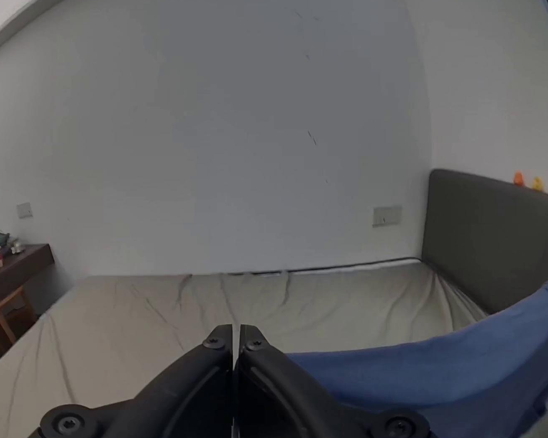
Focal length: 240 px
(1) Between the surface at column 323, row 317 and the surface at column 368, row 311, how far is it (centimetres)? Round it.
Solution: Best guess: 18 centimetres.
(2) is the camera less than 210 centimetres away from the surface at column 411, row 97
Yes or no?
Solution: yes
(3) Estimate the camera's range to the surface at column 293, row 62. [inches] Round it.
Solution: It's roughly 37 inches from the lens.
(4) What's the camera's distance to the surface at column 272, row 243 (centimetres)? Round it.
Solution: About 115 centimetres from the camera.
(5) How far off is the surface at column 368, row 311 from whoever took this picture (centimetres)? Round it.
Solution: 82 centimetres.
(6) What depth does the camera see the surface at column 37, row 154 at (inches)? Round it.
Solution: Somewhere near 35 inches.
